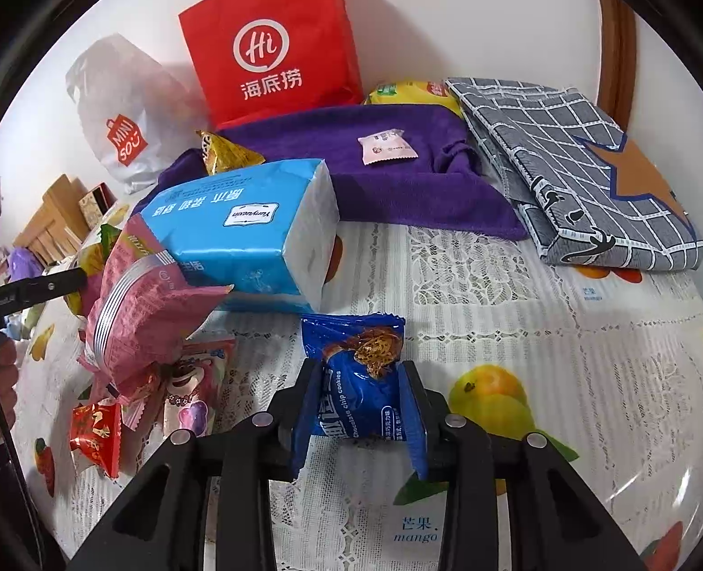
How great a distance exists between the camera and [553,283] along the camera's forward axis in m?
0.140

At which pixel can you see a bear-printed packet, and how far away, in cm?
[192, 387], 10.9 cm

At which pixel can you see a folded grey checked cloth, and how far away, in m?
(578,172), 0.178 m

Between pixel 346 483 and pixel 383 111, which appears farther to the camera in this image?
pixel 383 111

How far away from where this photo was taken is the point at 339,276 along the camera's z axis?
168mm

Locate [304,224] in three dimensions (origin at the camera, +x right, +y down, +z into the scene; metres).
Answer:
(-0.022, -0.029, 0.128)

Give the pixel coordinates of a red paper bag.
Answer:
[268, 60]

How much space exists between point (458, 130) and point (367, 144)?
3.59 inches

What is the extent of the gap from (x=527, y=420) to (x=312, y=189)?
0.156 meters

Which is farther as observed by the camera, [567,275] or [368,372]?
[567,275]

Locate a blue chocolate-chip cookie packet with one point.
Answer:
(358, 383)

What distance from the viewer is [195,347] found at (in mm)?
134

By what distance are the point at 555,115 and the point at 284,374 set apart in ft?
1.391

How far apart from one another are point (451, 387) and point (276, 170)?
149mm

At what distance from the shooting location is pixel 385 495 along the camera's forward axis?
8.7 cm

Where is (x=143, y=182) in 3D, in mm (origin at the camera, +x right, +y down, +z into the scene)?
(-383, -194, 377)

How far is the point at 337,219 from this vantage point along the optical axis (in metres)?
0.191

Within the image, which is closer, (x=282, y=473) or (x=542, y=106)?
(x=282, y=473)

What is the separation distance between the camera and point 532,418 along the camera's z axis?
0.317 feet

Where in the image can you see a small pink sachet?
(387,147)

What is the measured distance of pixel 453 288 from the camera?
15.0 centimetres

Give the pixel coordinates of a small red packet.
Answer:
(96, 432)

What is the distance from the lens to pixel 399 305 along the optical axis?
0.148 metres
